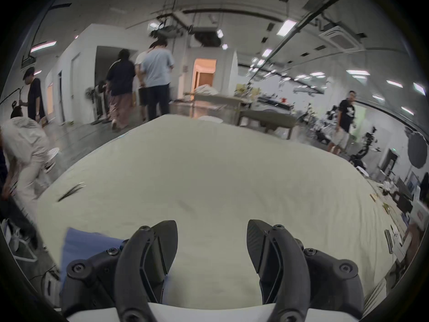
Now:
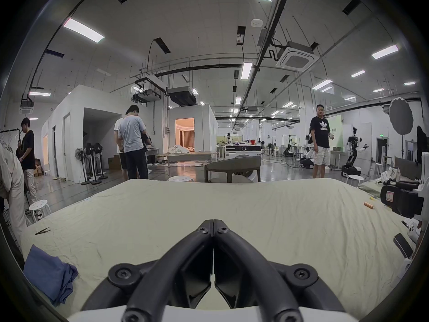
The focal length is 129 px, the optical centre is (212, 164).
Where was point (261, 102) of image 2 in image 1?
[288, 60]
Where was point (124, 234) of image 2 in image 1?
[192, 176]
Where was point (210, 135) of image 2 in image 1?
[230, 80]
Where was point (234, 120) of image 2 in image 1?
[255, 70]
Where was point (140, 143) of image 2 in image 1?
[167, 78]
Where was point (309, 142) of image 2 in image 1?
[329, 118]
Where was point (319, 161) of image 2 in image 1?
[336, 141]
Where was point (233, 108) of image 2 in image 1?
[258, 59]
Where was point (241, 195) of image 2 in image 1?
[283, 150]
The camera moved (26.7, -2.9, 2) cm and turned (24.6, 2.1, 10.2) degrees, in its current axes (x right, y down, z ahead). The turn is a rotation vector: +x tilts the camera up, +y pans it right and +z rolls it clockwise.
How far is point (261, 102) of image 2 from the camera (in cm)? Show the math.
In image 1: (288, 60)
Lens distortion: too large to triangulate
Depth ~ 780.0 cm
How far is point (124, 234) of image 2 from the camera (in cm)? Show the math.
In image 1: (192, 176)
Lens distortion: too large to triangulate
Depth ~ 35.9 cm
